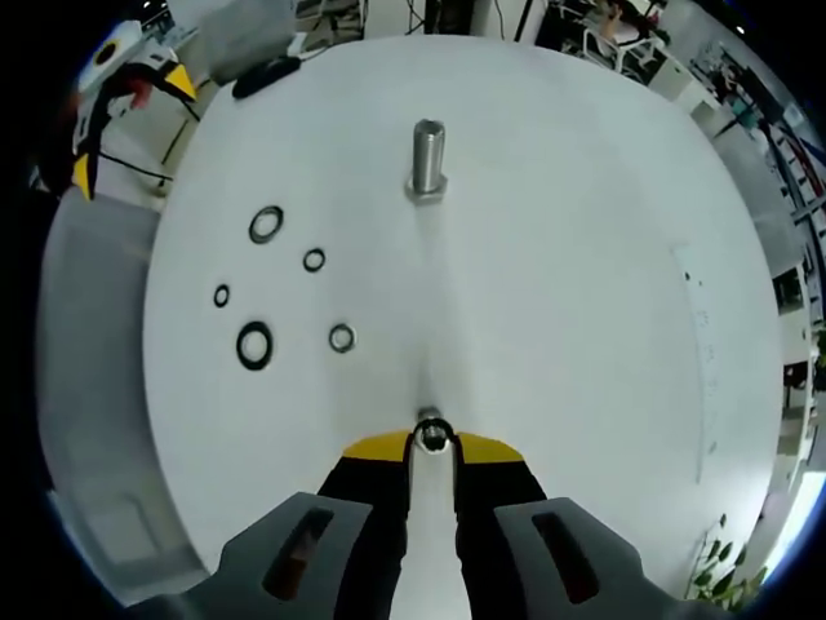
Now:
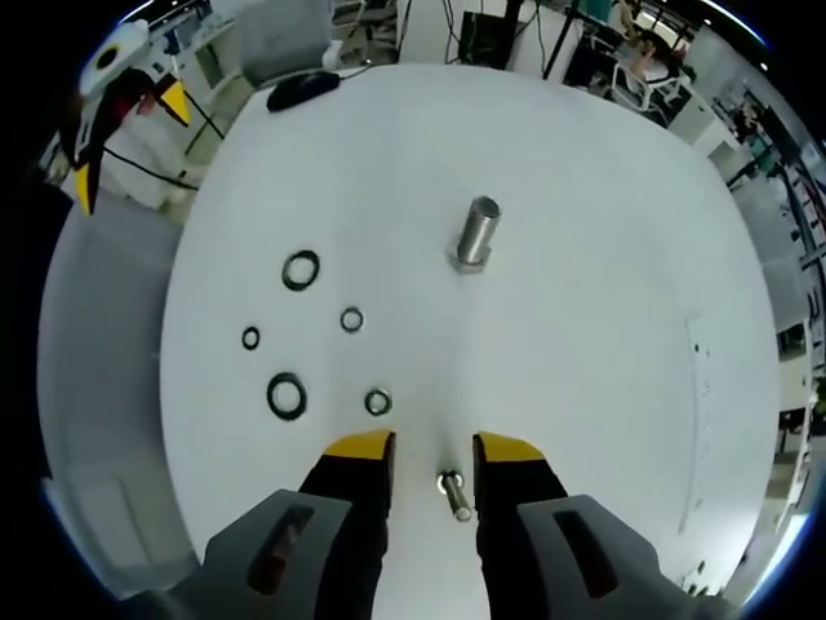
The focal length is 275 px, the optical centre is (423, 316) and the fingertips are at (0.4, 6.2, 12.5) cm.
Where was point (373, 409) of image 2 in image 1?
[336, 345]
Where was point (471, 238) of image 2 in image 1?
[422, 163]
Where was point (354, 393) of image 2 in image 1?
[318, 331]
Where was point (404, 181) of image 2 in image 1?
[362, 134]
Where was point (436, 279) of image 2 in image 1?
[395, 213]
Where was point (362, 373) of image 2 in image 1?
[325, 311]
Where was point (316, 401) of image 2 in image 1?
[283, 345]
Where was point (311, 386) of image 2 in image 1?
[277, 332]
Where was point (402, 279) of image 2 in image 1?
[361, 217]
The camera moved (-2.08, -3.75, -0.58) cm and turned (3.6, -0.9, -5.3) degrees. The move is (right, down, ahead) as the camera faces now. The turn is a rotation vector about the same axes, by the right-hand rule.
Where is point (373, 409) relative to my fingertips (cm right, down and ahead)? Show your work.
Same point in image 1: (336, 345)
Lens distortion: too large to triangulate
Estimated depth ≈ 17.6 cm
Right of the camera ≈ -3.4 cm
Down from the camera ≈ 6.3 cm
From the fingertips = (right, down, depth) - fingertips = (-3.4, 6.3, 17.6) - (0.4, 6.2, 12.5) = (-3.8, 0.1, 5.1) cm
Between the fingers? no
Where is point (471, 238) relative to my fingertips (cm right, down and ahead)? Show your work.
Same point in image 1: (422, 163)
Lens distortion: too large to triangulate
Estimated depth ≈ 16.7 cm
Right of the camera ≈ 3.1 cm
Down from the camera ≈ -4.9 cm
From the fingertips = (right, down, depth) - fingertips = (3.1, -4.9, 16.7) - (0.4, 6.2, 12.5) = (2.7, -11.1, 4.2) cm
Between the fingers? no
